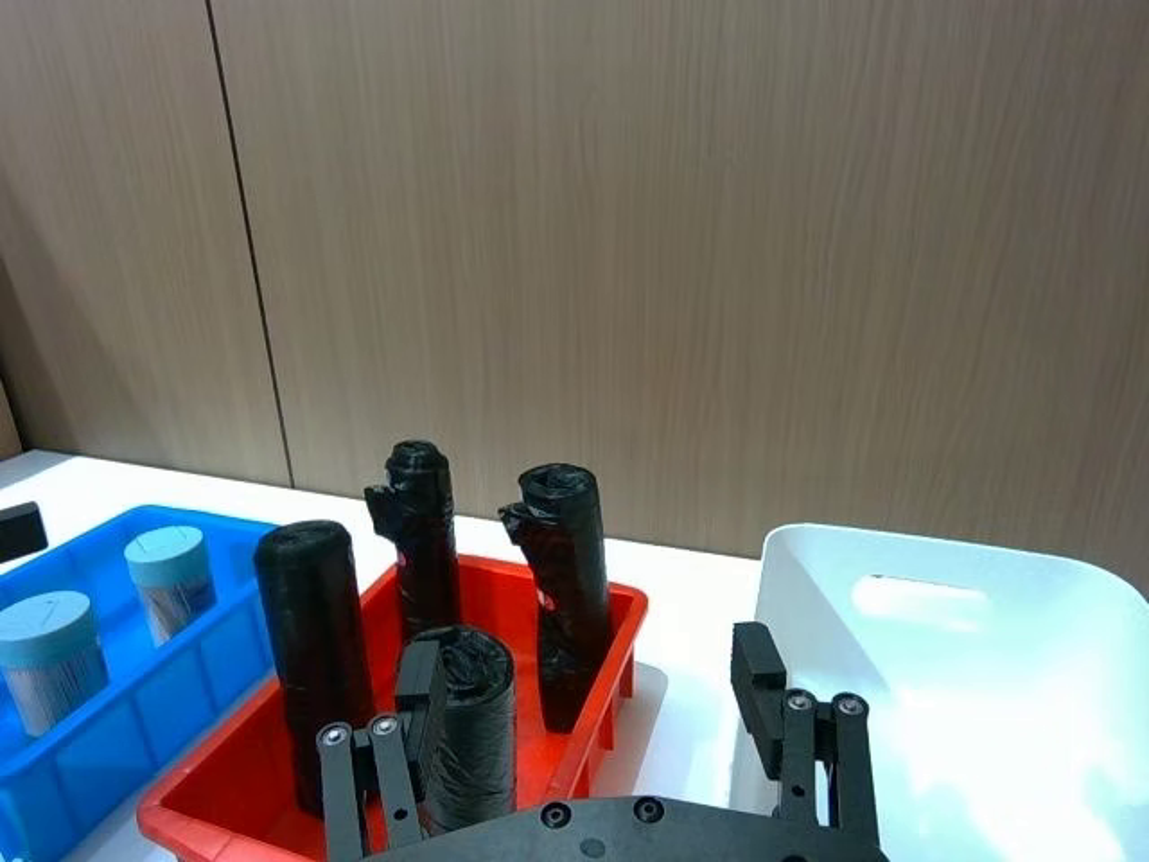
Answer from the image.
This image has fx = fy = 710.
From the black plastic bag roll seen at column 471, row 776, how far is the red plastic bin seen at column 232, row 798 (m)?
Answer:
0.174 meters
